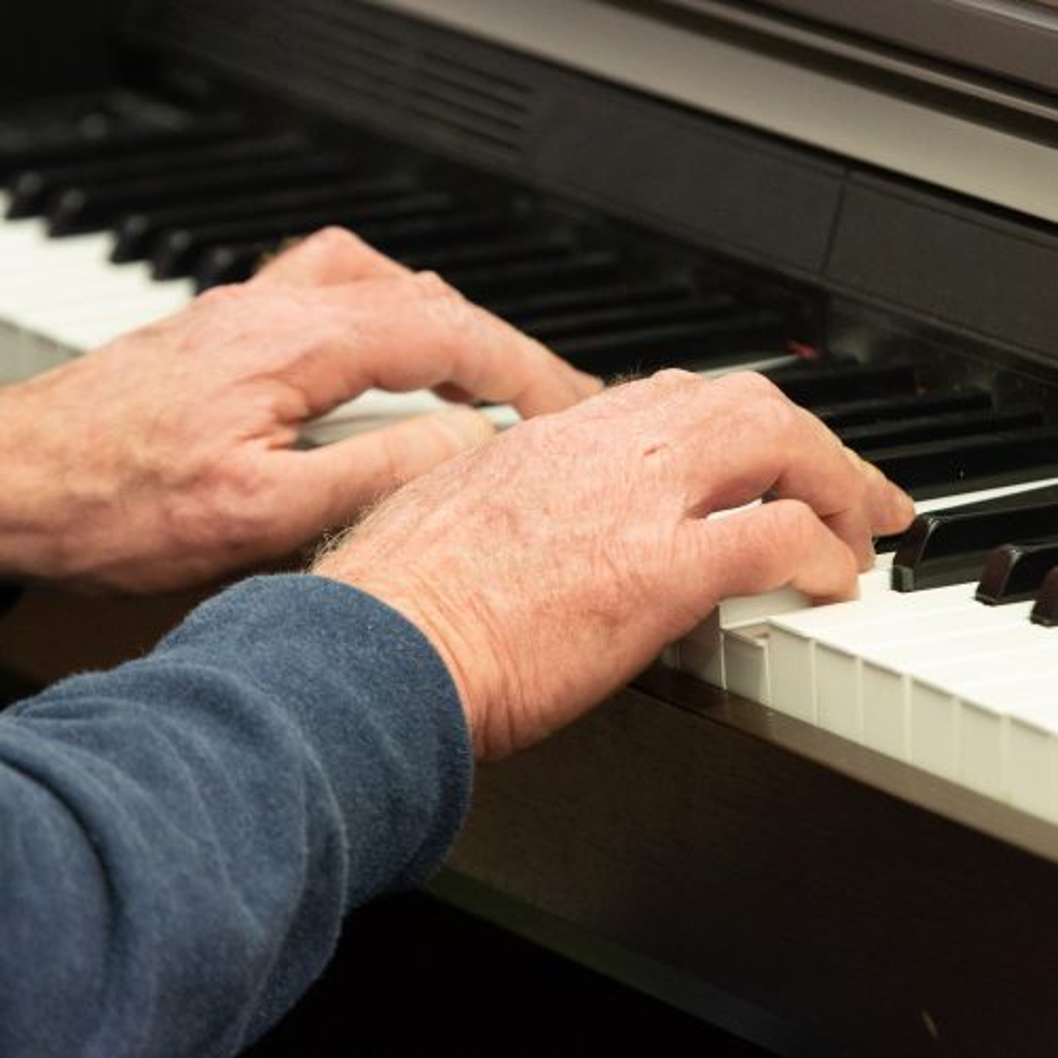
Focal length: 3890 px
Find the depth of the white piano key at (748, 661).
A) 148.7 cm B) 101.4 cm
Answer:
B
